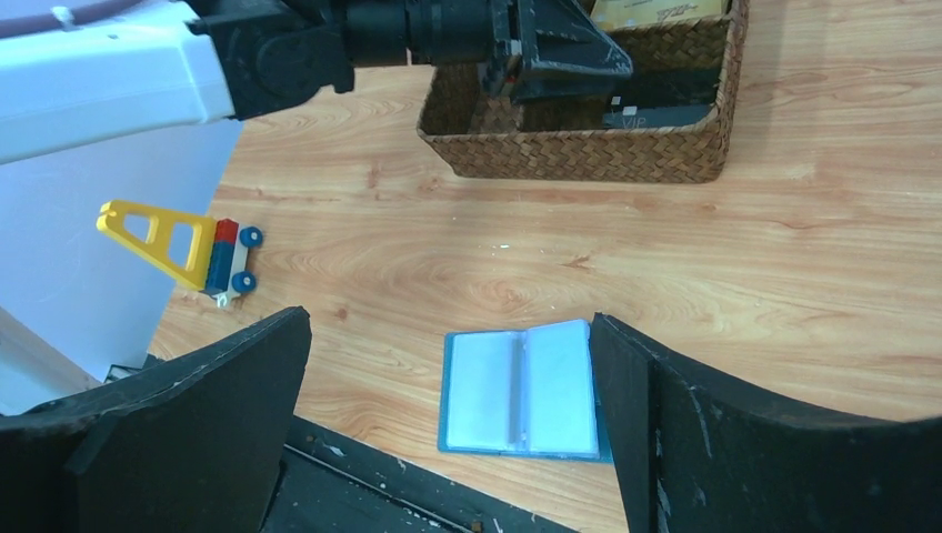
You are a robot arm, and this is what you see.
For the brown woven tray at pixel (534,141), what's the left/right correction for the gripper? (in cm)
Right 6.1 cm.

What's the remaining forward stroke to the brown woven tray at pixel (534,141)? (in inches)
9.7 in.

